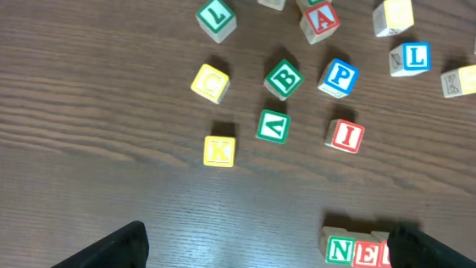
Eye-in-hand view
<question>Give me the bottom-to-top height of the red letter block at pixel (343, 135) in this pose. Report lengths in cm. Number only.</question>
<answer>3.0</answer>
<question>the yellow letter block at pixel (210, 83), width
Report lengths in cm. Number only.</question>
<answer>3.3</answer>
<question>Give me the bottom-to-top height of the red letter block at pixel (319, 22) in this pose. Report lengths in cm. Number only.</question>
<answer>3.0</answer>
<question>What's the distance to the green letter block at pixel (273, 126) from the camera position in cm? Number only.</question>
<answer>28.7</answer>
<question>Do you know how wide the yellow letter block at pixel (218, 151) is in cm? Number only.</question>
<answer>3.1</answer>
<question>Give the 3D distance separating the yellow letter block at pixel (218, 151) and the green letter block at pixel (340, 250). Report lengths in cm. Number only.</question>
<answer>16.8</answer>
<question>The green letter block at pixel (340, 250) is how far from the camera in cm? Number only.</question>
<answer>29.4</answer>
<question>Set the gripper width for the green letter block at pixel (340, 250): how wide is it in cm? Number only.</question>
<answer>2.9</answer>
